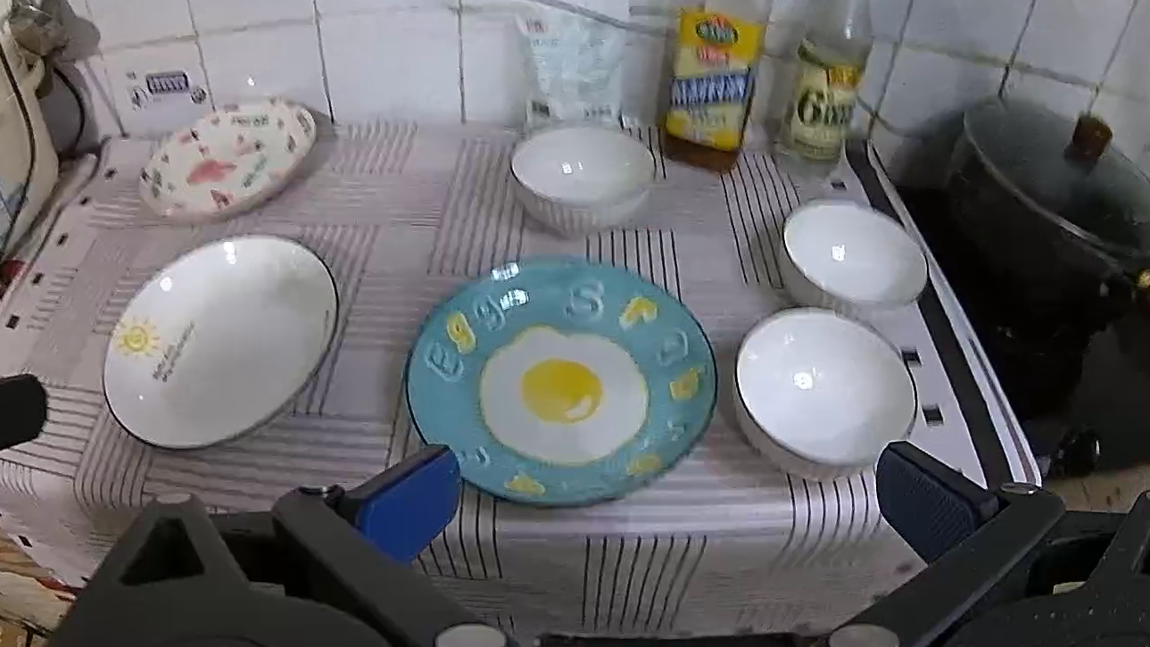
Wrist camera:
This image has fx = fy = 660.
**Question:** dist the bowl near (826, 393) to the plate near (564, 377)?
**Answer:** 180 mm

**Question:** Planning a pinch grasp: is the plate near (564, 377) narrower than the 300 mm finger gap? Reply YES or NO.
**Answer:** YES

